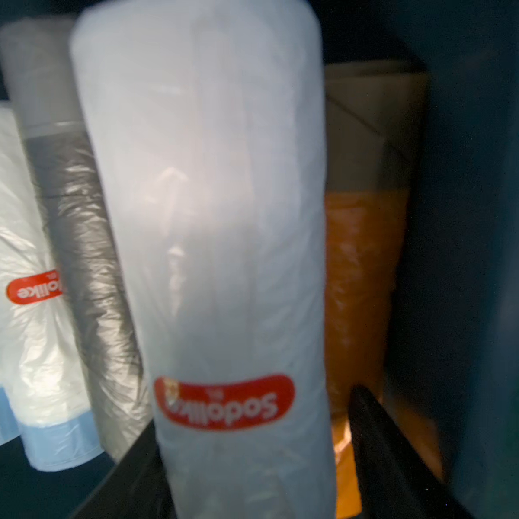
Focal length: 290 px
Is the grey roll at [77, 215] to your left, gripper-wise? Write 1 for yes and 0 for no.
1
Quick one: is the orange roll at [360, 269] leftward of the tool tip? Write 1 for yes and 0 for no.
0
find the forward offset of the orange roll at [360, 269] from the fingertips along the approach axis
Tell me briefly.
I'd say 8 millimetres.
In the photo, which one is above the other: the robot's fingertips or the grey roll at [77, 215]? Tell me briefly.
In the photo, the grey roll at [77, 215] is above the robot's fingertips.
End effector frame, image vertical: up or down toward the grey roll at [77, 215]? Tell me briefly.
Should be up.
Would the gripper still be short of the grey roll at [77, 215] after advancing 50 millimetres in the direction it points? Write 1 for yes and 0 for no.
0
